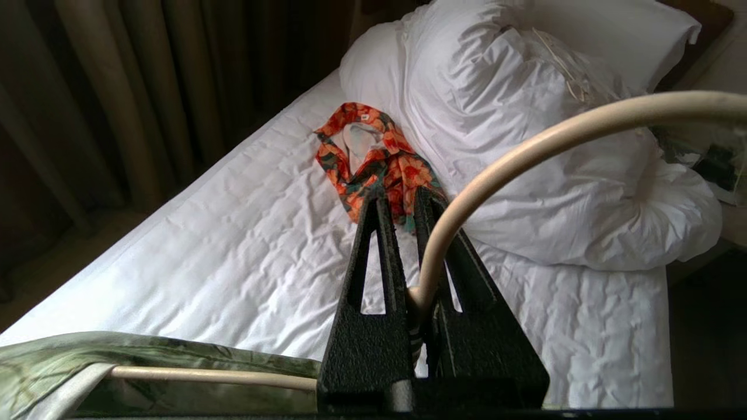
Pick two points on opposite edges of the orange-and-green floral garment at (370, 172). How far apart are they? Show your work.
Real size ≈ 22.5 cm
Endpoints: (339, 198), (408, 143)
Apparent size = sqrt((408 - 339)^2 + (198 - 143)^2) = 88 px
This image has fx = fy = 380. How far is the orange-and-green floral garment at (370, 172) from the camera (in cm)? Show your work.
Depth = focal length * real size / apparent size = 380 * 22.5 / 88 = 97.2 cm
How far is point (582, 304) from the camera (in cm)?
86.4
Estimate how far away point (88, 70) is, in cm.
123.1
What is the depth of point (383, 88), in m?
1.07
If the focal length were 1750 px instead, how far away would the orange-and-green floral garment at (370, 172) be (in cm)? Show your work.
Depth = focal length * real size / apparent size = 1750 * 22.5 / 88 = 447.4 cm
